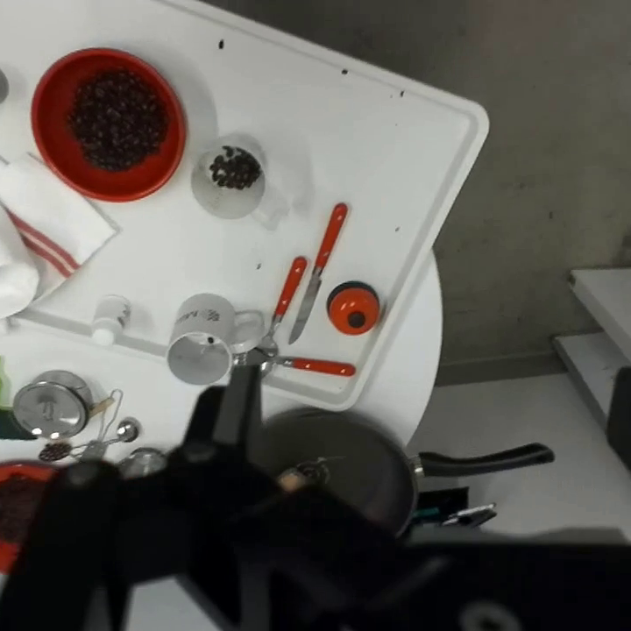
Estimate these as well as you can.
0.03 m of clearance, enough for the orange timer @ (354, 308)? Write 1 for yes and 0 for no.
0

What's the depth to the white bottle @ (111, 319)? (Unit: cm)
The depth is 81.3 cm.

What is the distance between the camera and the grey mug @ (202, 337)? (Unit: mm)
The camera is 808 mm from the grey mug @ (202, 337).

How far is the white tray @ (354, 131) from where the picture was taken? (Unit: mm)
I'd say 750 mm.

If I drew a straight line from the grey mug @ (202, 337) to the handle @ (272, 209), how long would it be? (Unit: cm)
Around 18.2 cm, point to point.

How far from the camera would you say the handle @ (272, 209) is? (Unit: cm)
Roughly 79.4 cm.

